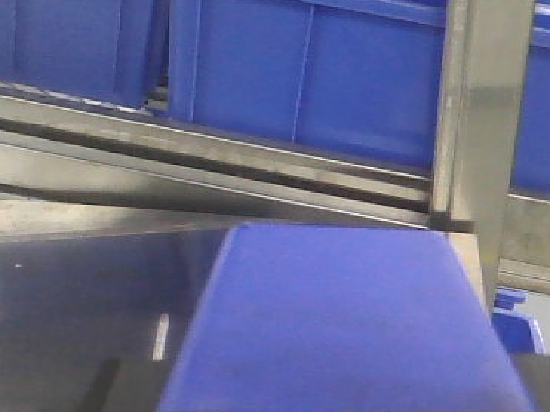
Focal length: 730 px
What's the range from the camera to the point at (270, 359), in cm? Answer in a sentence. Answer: From the lens, the point at (270, 359) is about 9 centimetres away.
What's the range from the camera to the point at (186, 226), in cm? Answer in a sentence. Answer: From the lens, the point at (186, 226) is about 63 centimetres away.
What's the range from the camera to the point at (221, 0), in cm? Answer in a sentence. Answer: From the lens, the point at (221, 0) is about 66 centimetres away.
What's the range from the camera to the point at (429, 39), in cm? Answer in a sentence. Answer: From the lens, the point at (429, 39) is about 64 centimetres away.
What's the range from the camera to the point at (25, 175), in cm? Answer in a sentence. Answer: From the lens, the point at (25, 175) is about 68 centimetres away.
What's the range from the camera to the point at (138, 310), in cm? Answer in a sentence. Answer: From the lens, the point at (138, 310) is about 51 centimetres away.
